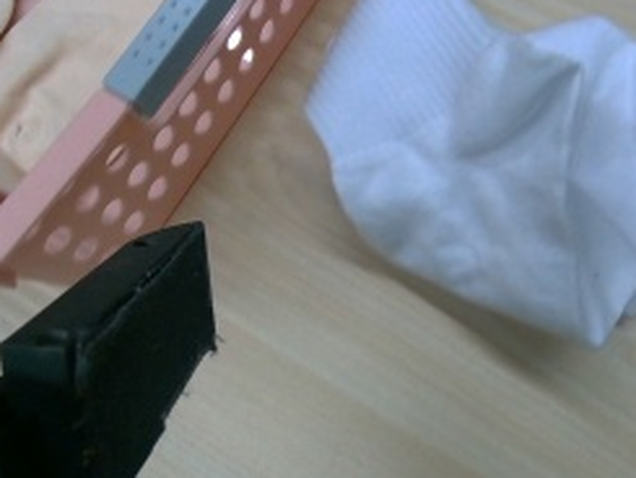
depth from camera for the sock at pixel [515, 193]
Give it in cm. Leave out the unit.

16.6

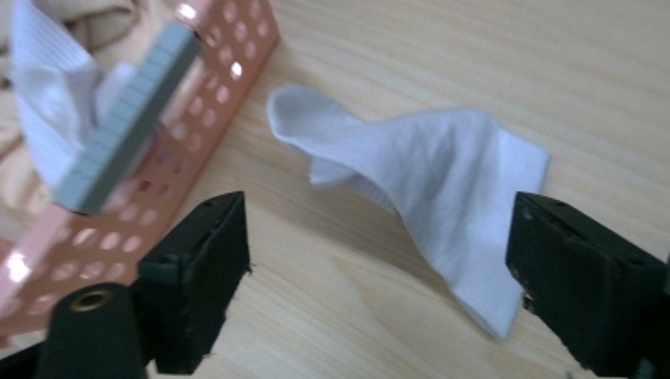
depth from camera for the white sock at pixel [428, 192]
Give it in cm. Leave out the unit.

17.6

